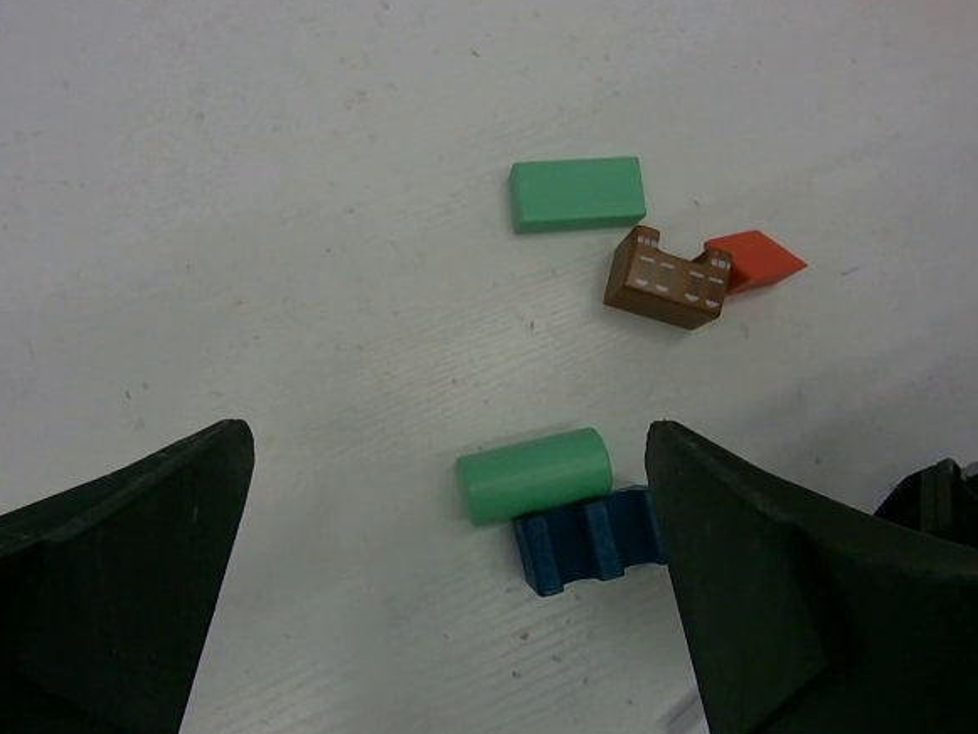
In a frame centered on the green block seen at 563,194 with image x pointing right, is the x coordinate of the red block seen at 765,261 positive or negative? Positive
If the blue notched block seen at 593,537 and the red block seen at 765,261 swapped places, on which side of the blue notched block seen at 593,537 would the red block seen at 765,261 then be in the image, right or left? Left
